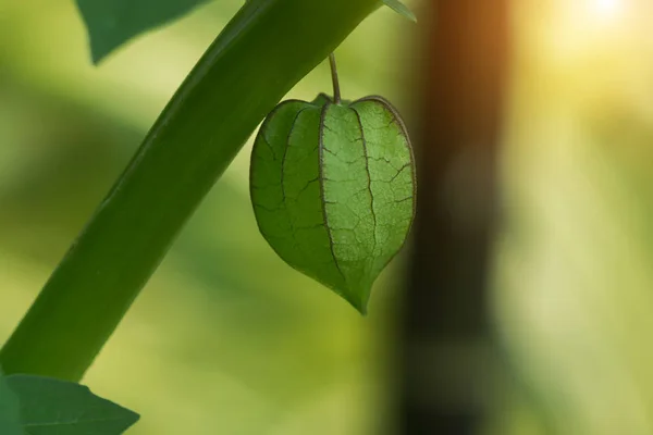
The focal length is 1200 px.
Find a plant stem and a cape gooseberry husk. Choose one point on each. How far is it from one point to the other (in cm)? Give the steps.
Plant stem: at (334, 79), depth ≈ 17.4 cm
Cape gooseberry husk: at (335, 190), depth ≈ 16.9 cm
Offset in the image plane ≈ 1.6 cm
Depth offset = 17.4 − 16.9 = 0.5 cm
Distance = √(offset in the image plane² + depth offset²) = √(1.6² + 0.5²) = 1.7 cm
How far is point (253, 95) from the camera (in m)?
0.150
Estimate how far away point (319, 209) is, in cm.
17.0
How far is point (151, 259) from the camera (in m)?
0.156
